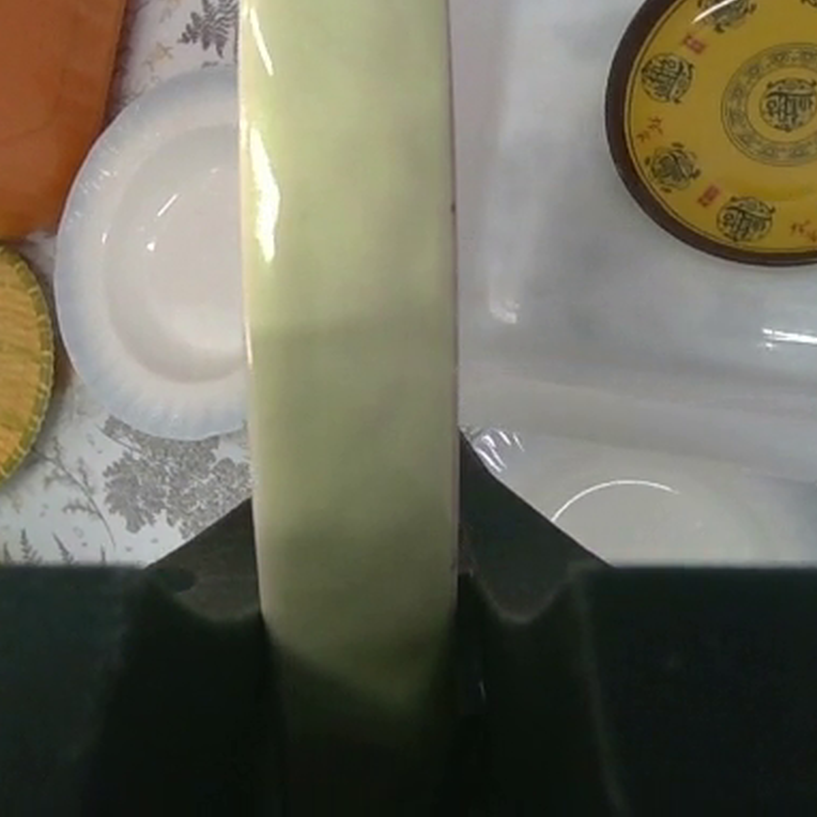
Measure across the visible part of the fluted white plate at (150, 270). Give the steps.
Real size ≈ 19.8 cm
Opposite edges: (143, 95), (154, 435)
Size in the image = √((154 − 143)² + (435 − 95)²) = 340 px
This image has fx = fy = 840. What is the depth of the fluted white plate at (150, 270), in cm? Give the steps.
Depth = focal length × real size / size in the image = 840 × 19.8 / 340 = 48.9 cm
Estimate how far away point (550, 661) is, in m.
0.03
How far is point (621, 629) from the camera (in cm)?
3.3
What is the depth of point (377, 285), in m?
0.07
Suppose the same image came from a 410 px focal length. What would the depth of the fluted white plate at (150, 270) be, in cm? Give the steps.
Depth = focal length × real size / size in the image = 410 × 19.8 / 340 = 23.9 cm
